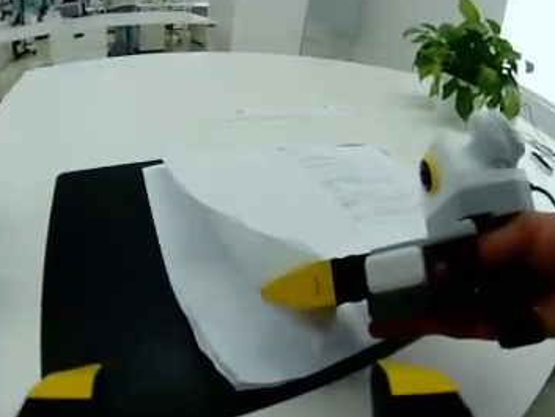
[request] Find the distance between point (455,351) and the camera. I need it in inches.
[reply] around 9.6 inches
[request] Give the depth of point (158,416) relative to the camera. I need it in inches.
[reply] around 6.6 inches
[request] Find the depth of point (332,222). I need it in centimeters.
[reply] around 34.7 centimeters
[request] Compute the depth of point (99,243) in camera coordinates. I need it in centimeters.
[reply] around 27.2 centimeters
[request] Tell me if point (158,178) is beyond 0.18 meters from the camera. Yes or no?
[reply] yes
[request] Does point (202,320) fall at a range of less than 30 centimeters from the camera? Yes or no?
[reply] yes
